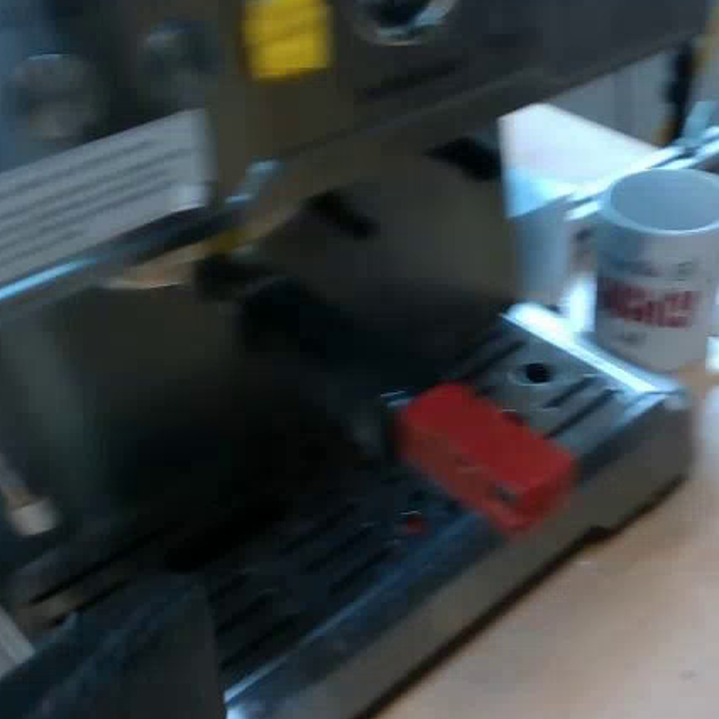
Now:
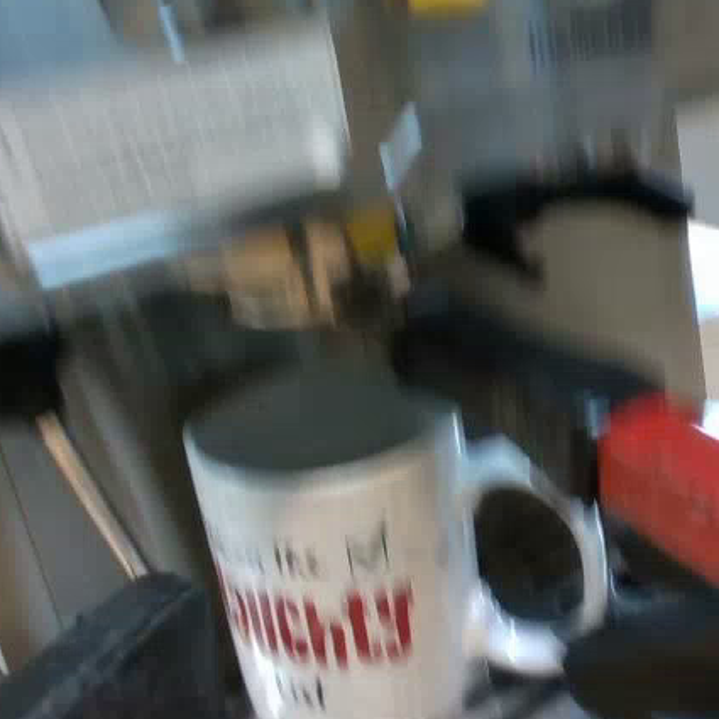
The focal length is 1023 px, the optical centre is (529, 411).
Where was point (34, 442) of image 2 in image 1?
out of view
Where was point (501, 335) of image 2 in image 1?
[340, 341]
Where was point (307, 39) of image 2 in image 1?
[177, 124]
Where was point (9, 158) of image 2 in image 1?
out of view
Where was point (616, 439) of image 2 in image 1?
[424, 433]
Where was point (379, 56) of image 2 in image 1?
[235, 128]
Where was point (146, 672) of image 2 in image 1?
on the gripper
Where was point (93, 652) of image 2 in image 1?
on the gripper
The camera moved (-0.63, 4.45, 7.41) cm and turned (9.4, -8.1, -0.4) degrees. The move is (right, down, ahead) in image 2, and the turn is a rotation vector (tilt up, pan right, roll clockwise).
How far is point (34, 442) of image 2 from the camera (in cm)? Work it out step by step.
In image 1: out of view, so can't triangulate
Depth by eye: about 30.0 cm
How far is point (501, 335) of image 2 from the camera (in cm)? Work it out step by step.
In image 1: (340, 341)
Lens distortion: small
With the camera's turn undone = (340, 341) rotated by (-9.4, 8.1, 0.4) degrees = (487, 508)
Parallax in y = 508 - 335 = 173 px
Pixels from centre = 508 - 411 = 97 px
Depth = (focal length * move down - pixels from centre * move ahead) / parallax = (1023 * 4.45 - 97 * 7.41) / 173 = (4552.35 - 718.77) / 173 = 3833.58 / 173 = 22.2 cm
